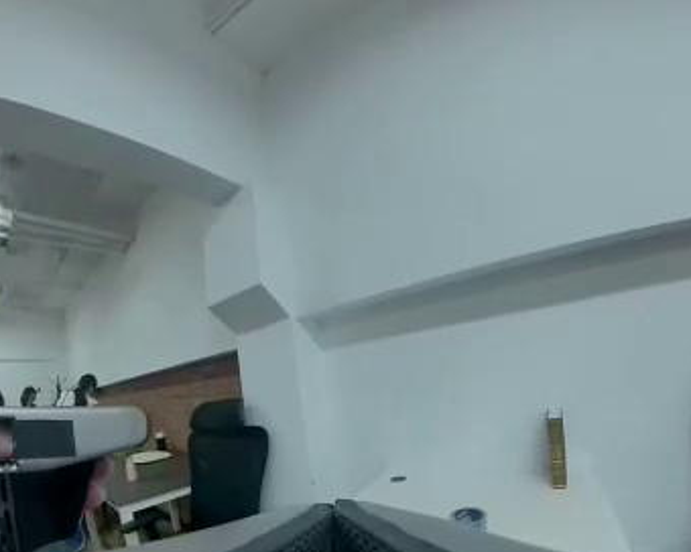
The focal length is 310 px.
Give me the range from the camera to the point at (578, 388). Roughly 832 millimeters.
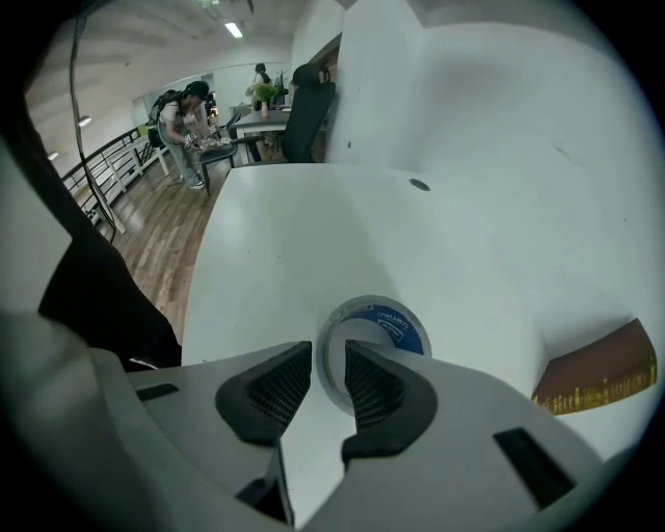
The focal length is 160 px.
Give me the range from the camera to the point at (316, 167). Roughly 374 millimeters.
